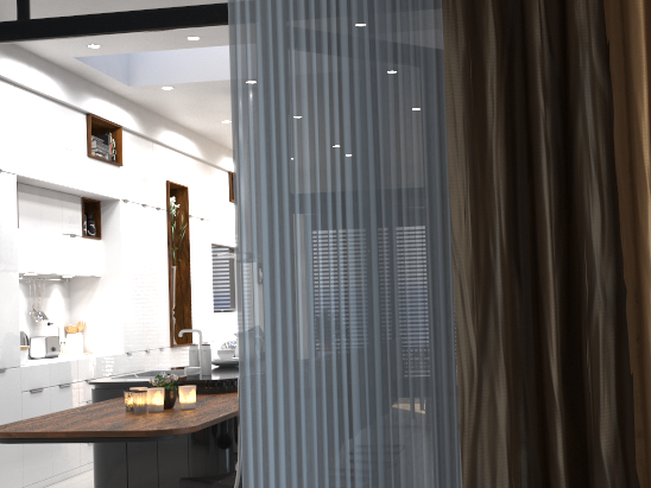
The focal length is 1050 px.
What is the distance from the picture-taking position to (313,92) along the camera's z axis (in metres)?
2.52

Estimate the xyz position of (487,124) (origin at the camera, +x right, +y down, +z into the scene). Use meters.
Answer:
(0.36, -0.26, 2.32)

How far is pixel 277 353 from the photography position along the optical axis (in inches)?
98.6

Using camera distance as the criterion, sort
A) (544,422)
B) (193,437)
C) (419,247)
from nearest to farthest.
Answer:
(544,422) < (419,247) < (193,437)

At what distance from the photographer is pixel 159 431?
4.79 meters

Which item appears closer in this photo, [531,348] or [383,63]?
[531,348]

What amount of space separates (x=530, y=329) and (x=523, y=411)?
18 centimetres

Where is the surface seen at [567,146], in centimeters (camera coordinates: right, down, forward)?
(54, -22, 235)

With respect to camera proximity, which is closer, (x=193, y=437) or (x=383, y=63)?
(x=383, y=63)

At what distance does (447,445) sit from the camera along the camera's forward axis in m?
2.41

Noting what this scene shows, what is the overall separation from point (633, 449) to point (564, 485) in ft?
0.61

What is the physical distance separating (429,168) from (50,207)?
7.00 metres

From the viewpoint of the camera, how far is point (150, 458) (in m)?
6.77

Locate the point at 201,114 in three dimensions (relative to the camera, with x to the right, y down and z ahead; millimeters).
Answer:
(-1277, -1332, 10940)

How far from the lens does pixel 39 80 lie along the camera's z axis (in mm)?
8317

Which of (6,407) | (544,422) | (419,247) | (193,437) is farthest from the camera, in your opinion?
(6,407)

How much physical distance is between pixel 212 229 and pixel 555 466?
34.7 ft

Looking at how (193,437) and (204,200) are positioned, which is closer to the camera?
(193,437)

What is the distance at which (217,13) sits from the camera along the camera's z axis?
2.86 m

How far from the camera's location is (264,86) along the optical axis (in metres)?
2.57

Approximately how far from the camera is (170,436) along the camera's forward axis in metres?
4.88

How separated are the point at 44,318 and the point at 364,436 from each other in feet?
23.9

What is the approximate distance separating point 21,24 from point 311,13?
0.92 m
